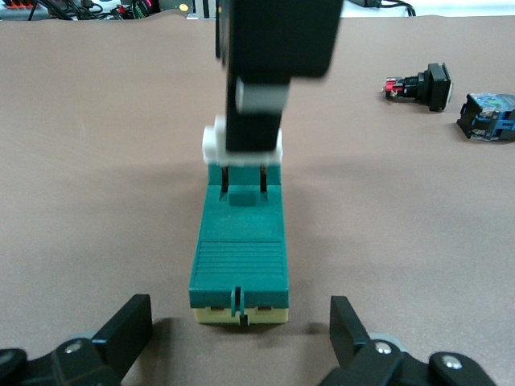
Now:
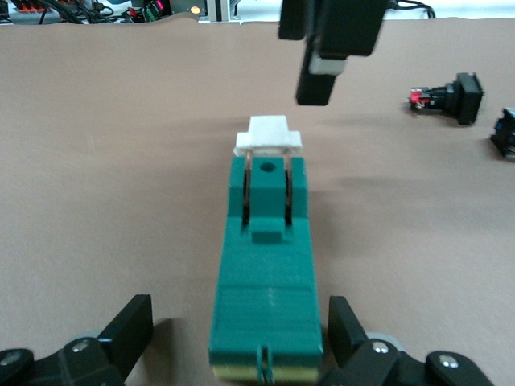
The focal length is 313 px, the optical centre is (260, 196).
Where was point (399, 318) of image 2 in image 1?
[363, 272]
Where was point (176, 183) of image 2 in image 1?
[163, 164]
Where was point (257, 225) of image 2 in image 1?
[234, 191]
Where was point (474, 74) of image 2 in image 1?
[443, 64]
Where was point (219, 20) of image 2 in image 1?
[206, 17]
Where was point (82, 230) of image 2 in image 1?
[74, 205]
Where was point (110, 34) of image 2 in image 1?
[99, 31]
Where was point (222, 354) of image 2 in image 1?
[201, 293]
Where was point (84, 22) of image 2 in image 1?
[74, 18]
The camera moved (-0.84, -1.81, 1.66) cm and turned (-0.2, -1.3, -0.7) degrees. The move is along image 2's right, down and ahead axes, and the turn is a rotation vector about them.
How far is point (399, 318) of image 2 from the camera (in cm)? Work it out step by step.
In image 1: (363, 272)
Lens distortion: small
With the camera's turn undone = (363, 272) rotated by (0.2, 1.3, 0.7) degrees = (370, 273)
Shift in y = 273 - 318 = -45 px
Pixels from centre = 273 - 196 = 77 px
Depth = (focal length * move down - pixels from centre * move ahead) / shift = (313 * (-1.81) - 77 * 1.66) / (-45) = (-566.53 - 127.82) / (-45) = -694.35 / (-45) = 15.4 cm
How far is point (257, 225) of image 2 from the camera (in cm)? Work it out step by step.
In image 1: (234, 191)
Lens distortion: small
With the camera's turn undone = (234, 191) rotated by (0.2, 1.3, 0.7) degrees = (241, 190)
Shift in y = 190 - 225 = -35 px
Pixels from centre = 190 - 196 = -6 px
Depth = (focal length * move down - pixels from centre * move ahead) / shift = (313 * (-1.81) - (-6) * 1.66) / (-35) = (-566.53 - (-9.96)) / (-35) = -556.57 / (-35) = 15.9 cm
